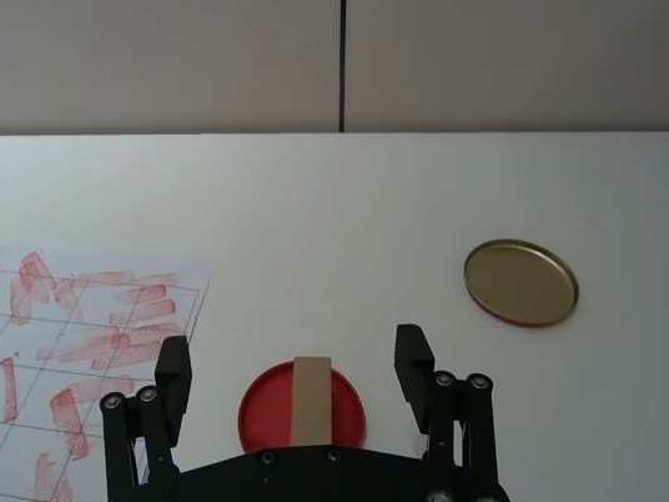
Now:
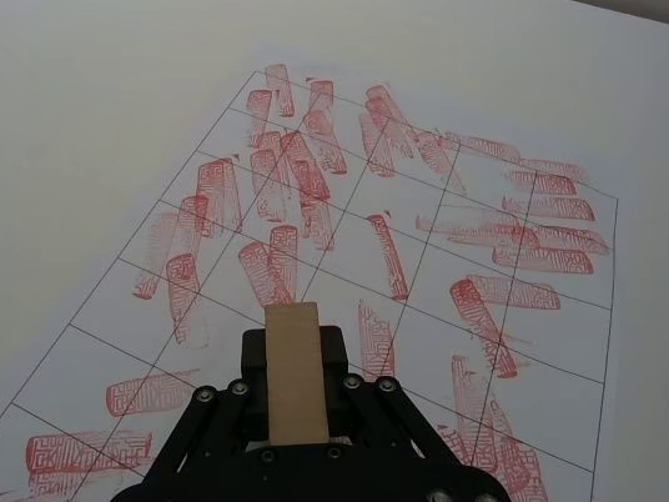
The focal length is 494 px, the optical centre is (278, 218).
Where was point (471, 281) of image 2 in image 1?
[70, 389]
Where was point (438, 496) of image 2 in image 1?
on the gripper
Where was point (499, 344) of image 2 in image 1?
[79, 433]
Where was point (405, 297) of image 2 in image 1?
[13, 418]
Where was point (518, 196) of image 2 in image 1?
[124, 310]
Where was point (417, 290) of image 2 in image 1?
[25, 409]
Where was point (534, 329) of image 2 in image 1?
hidden
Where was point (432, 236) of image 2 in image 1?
[48, 362]
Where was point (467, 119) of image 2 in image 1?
[98, 259]
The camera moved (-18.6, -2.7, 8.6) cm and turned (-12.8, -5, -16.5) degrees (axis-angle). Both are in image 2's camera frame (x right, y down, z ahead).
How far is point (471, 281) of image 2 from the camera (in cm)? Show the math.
Same point in image 1: (70, 389)
Lens distortion: small
With the camera's turn undone = (70, 389) rotated by (12.8, 5, 16.5) degrees = (104, 216)
Shift in x = 104 - 471 = -367 px
Pixels from centre = 104 - 278 = -174 px
Depth = (focal length × move right - pixels from centre × move ahead) / shift = (494 × (-18.6) - (-174) × 8.6) / (-367) = (-9188.4 - (-1496.4)) / (-367) = -7692 / (-367) = 21.0 cm
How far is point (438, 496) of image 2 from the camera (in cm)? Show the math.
Same point in image 1: it moves with the camera, so can't triangulate
Depth by eye ≈ 11.0 cm
